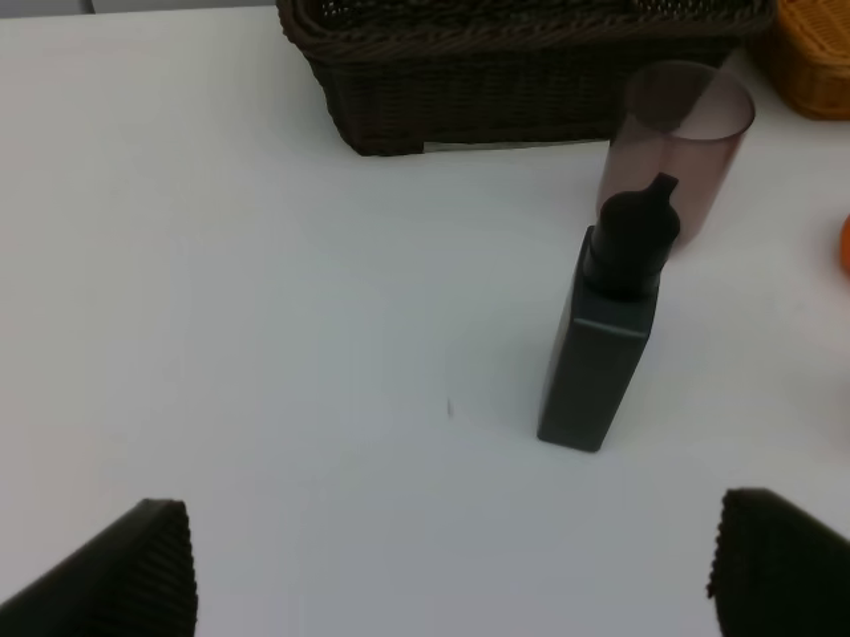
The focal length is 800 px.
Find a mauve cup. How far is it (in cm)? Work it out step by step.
Location: (688, 116)
Edge pixels: (621, 126), (728, 168)
Size in pixels = sqrt((728 - 621)^2 + (168 - 126)^2) = 115 px
Real size ≈ 6.2 cm
Depth = focal length * real size / size in pixels = 800 * 6.2 / 115 = 43.1 cm
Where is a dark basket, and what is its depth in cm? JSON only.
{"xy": [415, 73], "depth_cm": 47.0}
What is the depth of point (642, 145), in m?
0.43
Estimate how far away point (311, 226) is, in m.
0.50
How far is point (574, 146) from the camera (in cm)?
55.2
